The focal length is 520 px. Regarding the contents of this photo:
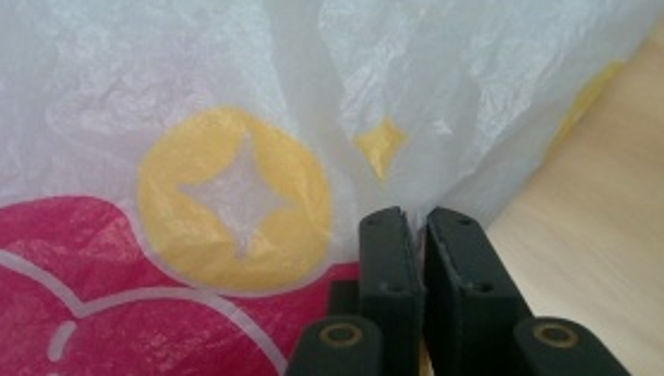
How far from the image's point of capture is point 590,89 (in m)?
0.107

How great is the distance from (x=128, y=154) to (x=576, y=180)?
0.323 feet

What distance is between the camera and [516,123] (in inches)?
3.87

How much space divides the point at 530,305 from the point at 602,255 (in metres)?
0.021

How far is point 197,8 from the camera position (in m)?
0.120

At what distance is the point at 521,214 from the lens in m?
0.105

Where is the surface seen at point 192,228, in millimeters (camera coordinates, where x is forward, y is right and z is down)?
(99, -26, 8)

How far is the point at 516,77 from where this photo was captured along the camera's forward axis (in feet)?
0.350

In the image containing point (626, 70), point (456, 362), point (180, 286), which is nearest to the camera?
point (456, 362)

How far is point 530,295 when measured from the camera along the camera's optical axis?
11.1 centimetres

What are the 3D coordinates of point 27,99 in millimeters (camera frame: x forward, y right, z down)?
(111, -62, -18)

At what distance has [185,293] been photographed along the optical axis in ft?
0.314

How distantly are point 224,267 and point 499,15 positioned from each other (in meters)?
0.080

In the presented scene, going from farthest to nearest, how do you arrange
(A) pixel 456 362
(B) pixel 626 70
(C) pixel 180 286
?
(B) pixel 626 70 → (C) pixel 180 286 → (A) pixel 456 362

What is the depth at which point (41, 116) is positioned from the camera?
0.110 metres

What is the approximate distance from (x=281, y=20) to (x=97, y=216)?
56 mm

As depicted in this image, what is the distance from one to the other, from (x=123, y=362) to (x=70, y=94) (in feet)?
0.184

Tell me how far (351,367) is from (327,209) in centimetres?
4.2

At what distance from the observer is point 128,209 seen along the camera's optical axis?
101 millimetres

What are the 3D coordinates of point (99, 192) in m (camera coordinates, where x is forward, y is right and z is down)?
(0.102, -0.044, 0.001)

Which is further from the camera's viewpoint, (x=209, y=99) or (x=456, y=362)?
(x=209, y=99)

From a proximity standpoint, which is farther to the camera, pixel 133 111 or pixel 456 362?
pixel 133 111

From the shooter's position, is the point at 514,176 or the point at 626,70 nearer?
the point at 514,176
